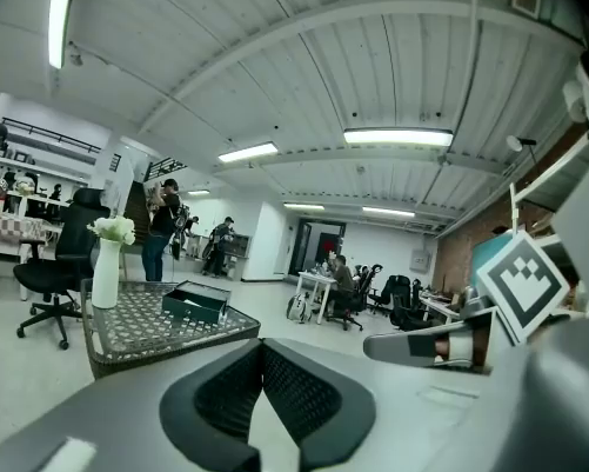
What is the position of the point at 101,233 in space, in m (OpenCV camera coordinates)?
(-0.610, -0.026, 0.371)

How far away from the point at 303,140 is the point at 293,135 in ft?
0.646

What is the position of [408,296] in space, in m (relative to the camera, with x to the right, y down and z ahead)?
(2.037, 0.998, 2.824)

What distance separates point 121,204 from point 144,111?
10.928 ft

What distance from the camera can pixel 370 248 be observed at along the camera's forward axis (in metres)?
5.439

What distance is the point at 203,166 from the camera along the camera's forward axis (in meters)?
3.988

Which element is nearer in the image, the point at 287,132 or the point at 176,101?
the point at 176,101

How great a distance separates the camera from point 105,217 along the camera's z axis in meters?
0.940

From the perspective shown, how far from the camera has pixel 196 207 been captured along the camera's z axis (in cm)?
552.7

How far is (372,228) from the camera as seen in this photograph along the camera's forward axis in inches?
217.89

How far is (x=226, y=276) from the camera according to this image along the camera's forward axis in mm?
4710

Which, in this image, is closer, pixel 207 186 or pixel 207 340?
pixel 207 340

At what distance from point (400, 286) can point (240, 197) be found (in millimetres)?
4635

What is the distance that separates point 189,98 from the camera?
1.978 meters

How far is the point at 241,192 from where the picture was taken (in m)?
5.167

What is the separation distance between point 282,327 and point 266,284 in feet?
9.890

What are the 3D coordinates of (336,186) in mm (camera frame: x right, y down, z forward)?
(1041, -1205, 4318)

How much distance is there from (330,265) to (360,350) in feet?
7.031

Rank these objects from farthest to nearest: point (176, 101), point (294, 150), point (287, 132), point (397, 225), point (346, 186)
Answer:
1. point (397, 225)
2. point (346, 186)
3. point (294, 150)
4. point (287, 132)
5. point (176, 101)

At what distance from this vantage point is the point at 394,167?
2985 mm

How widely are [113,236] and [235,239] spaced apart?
4.627 metres

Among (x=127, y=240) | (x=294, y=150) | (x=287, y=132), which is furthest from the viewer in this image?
(x=294, y=150)

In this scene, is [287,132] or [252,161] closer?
[287,132]
